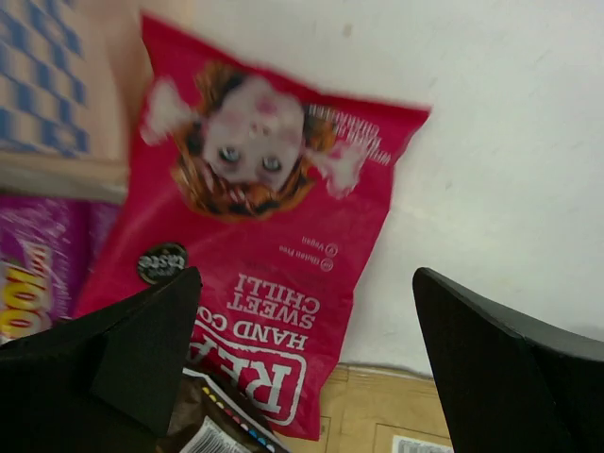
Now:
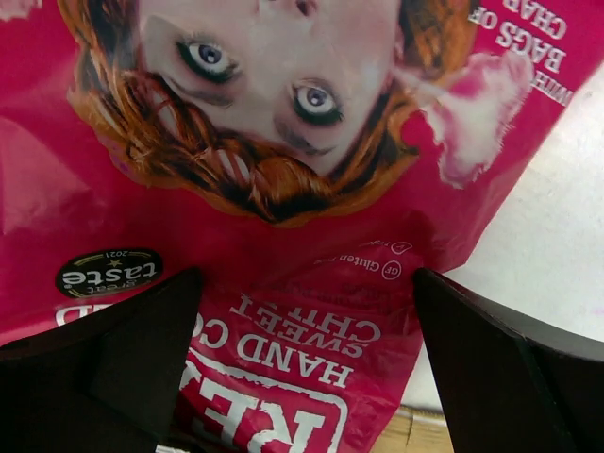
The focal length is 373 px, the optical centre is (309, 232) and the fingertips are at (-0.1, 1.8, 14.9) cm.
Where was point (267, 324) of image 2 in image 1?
[253, 306]
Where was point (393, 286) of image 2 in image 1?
[327, 274]
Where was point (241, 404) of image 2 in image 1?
[239, 364]
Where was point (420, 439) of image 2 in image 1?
[354, 383]
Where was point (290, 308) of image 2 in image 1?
[266, 291]
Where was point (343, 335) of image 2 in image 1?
[298, 306]
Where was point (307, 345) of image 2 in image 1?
[277, 320]
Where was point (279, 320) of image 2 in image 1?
[260, 302]
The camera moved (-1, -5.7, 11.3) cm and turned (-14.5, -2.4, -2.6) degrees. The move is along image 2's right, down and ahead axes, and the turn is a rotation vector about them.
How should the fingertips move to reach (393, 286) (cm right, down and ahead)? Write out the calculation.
In image 1: (327, 274)
Lens distortion: small
Corrected for the turn = (327, 274) rotated by (14.5, 2.4, 2.6) degrees = (343, 180)
Parallax in y = 180 - 286 = -106 px
Pixels from centre = 180 - 232 = -52 px
Depth = (focal length · move down - pixels from centre · move ahead) / parallax = (373 · (-5.7) - (-52) · 11.3) / (-106) = (-2126.1 - (-587.6)) / (-106) = -1538.5 / (-106) = 14.5 cm
Right of the camera = (x - centre x) · depth / focal length = (393 - 309) · 14.5 / 373 = 3.3 cm
Down from the camera = (y - centre y) · depth / focal length = (286 - 232) · 14.5 / 373 = 2.1 cm
Offset = (right, down, depth) - fingertips = (3.3, 2.1, 14.5) - (-0.1, 1.8, 14.9) = (3.4, 0.3, -0.4) cm
Between the fingers? maybe
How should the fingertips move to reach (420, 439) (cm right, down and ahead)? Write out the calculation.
In image 1: (354, 383)
Lens distortion: small
Corrected for the turn = (354, 383) rotated by (14.5, 2.4, 2.6) degrees = (362, 284)
Parallax in y = 284 - 439 = -155 px
Pixels from centre = 284 - 232 = 52 px
Depth = (focal length · move down - pixels from centre · move ahead) / parallax = (373 · (-5.7) - 52 · 11.3) / (-155) = (-2126.1 - 587.6) / (-155) = -2713.7 / (-155) = 17.5 cm
Right of the camera = (x - centre x) · depth / focal length = (420 - 309) · 17.5 / 373 = 5.2 cm
Down from the camera = (y - centre y) · depth / focal length = (439 - 232) · 17.5 / 373 = 9.7 cm
Offset = (right, down, depth) - fingertips = (5.2, 9.7, 17.5) - (-0.1, 1.8, 14.9) = (5.3, 7.9, 2.6) cm
Between the fingers? no
